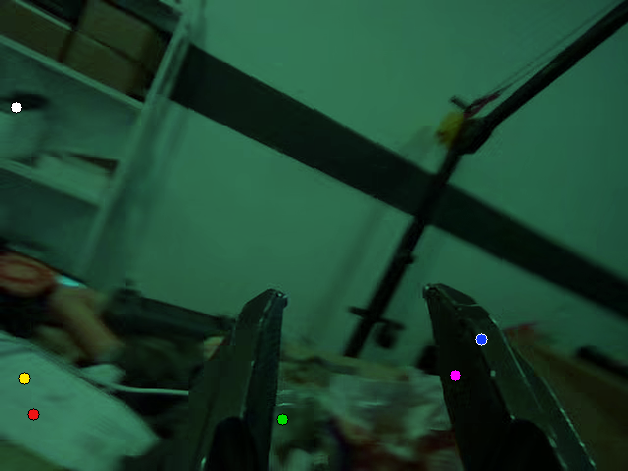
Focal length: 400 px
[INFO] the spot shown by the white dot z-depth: 1114 millimeters
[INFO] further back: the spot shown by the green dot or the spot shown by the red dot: The spot shown by the green dot
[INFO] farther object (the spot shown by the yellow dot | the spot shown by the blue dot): The spot shown by the yellow dot
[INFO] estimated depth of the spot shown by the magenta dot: 85 millimeters
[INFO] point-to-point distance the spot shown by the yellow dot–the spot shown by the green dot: 221 millimeters
